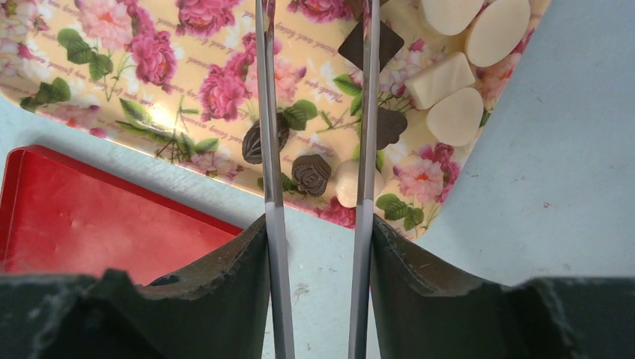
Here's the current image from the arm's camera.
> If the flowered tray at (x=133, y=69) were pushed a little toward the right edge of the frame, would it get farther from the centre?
no
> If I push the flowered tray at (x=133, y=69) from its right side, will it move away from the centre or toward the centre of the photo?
away from the centre
